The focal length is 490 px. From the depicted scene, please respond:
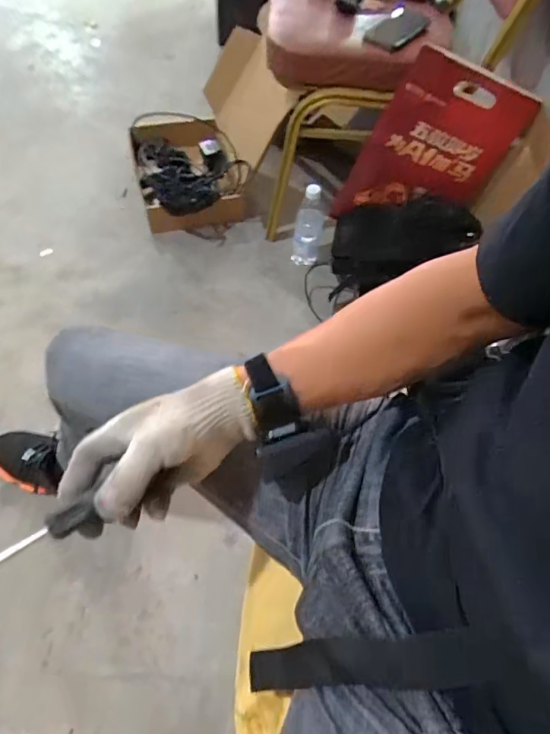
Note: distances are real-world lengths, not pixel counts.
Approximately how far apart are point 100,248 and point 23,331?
0.296 metres

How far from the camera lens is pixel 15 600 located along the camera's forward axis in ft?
2.680

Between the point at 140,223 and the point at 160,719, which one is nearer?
the point at 160,719

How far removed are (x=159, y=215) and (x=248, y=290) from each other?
1.043ft

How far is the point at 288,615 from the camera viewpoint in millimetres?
498

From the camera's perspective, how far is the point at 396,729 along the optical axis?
1.087 feet

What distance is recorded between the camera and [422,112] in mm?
953

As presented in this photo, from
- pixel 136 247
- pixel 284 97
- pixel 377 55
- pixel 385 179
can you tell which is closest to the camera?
pixel 377 55

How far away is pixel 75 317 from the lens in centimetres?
108.2

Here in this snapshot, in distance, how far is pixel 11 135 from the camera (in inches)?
52.28

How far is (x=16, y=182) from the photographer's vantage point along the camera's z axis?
135.9 centimetres

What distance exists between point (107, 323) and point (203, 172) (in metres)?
0.554

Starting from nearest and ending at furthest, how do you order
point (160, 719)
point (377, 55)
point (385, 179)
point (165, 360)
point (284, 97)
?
point (165, 360)
point (160, 719)
point (377, 55)
point (385, 179)
point (284, 97)

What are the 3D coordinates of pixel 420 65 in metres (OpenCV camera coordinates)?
(0.267, -0.552, 0.904)

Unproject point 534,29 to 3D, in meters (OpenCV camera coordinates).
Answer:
(0.449, -0.585, 0.854)

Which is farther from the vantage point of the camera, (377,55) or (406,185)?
(406,185)

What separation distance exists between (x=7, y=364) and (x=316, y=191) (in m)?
0.768

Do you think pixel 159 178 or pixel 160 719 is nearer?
pixel 160 719

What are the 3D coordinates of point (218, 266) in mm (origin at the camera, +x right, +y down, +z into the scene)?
(-145, -258, 1266)

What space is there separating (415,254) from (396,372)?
2.720 feet

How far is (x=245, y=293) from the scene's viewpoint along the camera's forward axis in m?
1.241

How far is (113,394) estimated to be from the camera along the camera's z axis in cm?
49.5

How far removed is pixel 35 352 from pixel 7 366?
0.196 feet
